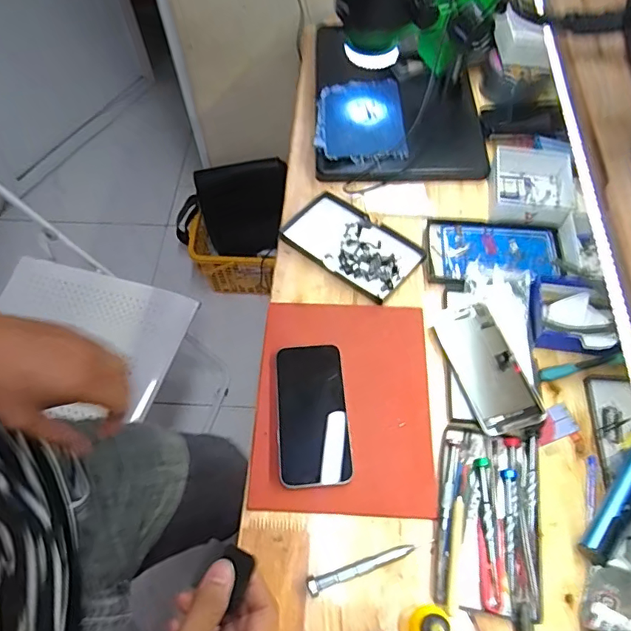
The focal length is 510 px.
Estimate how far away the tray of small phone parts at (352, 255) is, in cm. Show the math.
Edges: (299, 212), (405, 280)
Real size parallel to the image plane ≈ 16.9 cm
Apparent size = √((405 − 299)² + (280 − 212)²) = 126 px
Distance = focal length × real size ÷ apparent size = 510 × 16.9 ÷ 126 = 68.4 cm
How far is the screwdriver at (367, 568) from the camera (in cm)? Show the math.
Edges: (307, 592), (415, 544)
Real size parallel to the image plane ≈ 11.3 cm
Apparent size = √((415 − 307)² + (592 − 544)²) = 118 px
Distance = focal length × real size ÷ apparent size = 510 × 11.3 ÷ 118 = 48.8 cm
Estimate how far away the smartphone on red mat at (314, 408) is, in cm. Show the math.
Edges: (306, 346), (317, 487)
Real size parallel to the image plane ≈ 15.8 cm
Apparent size = √((317 − 306)² + (487 − 346)²) = 141 px
Distance = focal length × real size ÷ apparent size = 510 × 15.8 ÷ 141 = 57.1 cm
